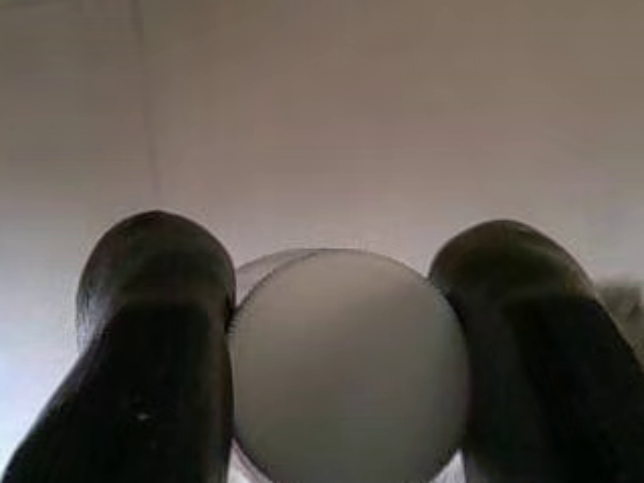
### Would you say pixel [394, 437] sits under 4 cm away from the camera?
No.

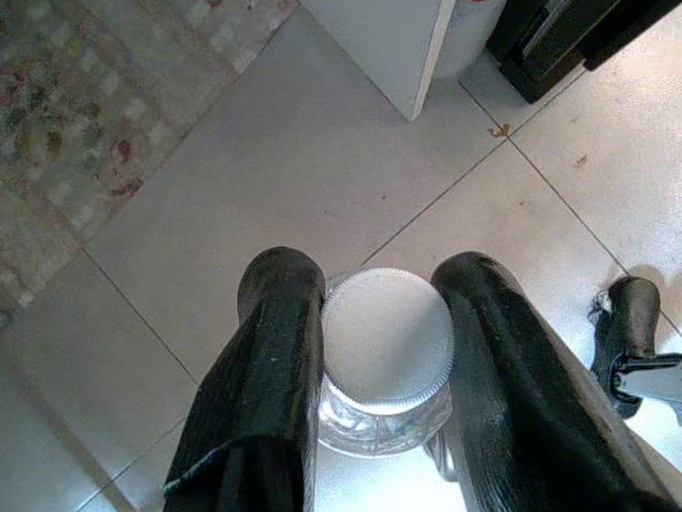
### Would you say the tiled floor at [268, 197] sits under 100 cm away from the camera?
Yes.

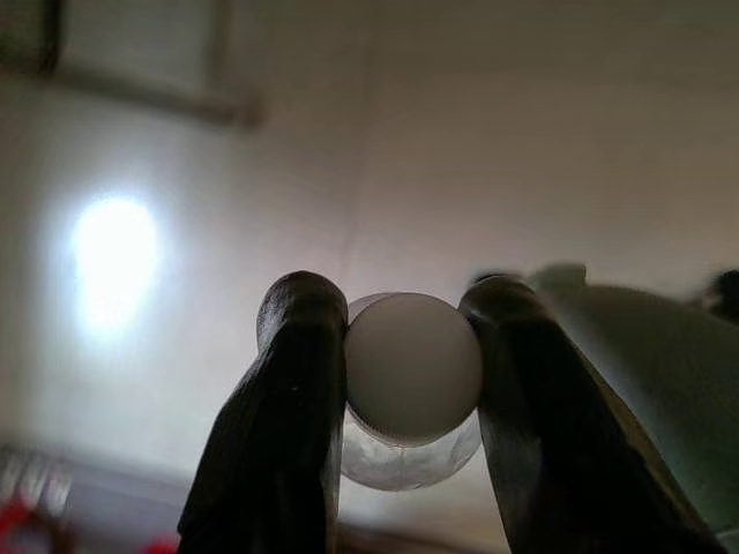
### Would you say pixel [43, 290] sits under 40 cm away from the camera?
No.

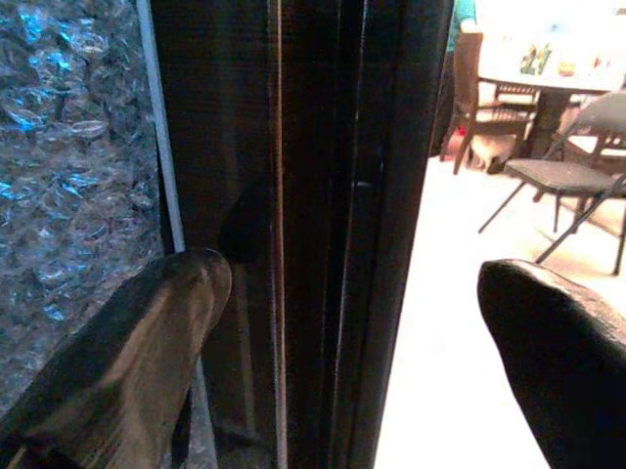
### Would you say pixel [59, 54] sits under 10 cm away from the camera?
Yes.

